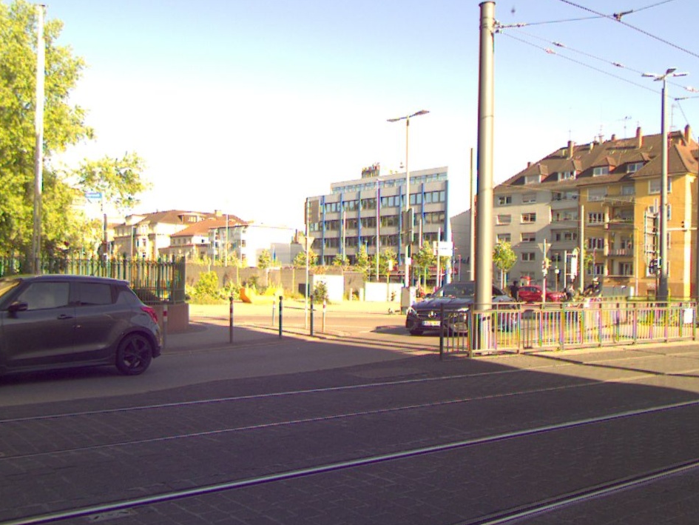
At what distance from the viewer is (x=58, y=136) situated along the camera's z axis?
163 ft

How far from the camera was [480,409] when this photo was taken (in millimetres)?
7768

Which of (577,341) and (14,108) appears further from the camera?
(14,108)

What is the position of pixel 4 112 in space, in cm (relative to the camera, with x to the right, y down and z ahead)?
(-2425, -1014, 4906)

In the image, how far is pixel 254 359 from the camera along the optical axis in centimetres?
1227

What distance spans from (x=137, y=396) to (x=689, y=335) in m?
15.1

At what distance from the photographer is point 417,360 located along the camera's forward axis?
1182cm

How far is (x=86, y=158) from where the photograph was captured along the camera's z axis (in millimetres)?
55999

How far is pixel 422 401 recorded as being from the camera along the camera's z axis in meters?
8.11

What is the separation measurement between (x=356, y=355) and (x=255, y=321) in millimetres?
7914

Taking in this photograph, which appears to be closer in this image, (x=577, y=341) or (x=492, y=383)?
(x=492, y=383)

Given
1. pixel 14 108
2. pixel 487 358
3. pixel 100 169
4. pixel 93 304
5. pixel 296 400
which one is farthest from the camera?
pixel 100 169

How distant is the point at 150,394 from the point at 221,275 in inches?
1774

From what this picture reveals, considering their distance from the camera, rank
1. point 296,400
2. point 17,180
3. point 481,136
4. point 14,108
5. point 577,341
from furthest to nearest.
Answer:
point 17,180 > point 14,108 > point 577,341 > point 481,136 > point 296,400

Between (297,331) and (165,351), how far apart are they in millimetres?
7344

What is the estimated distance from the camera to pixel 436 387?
9305 millimetres

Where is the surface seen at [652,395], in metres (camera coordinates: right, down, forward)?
(3.60, 1.54, 9.17)

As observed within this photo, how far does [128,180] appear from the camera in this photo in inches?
2322

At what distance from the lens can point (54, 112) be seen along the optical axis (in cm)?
4958

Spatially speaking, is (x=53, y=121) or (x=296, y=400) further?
(x=53, y=121)

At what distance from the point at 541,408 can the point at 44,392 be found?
18.7ft

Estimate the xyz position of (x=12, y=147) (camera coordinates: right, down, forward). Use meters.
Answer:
(-25.75, -8.42, 53.37)

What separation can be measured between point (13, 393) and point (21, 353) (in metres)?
1.26
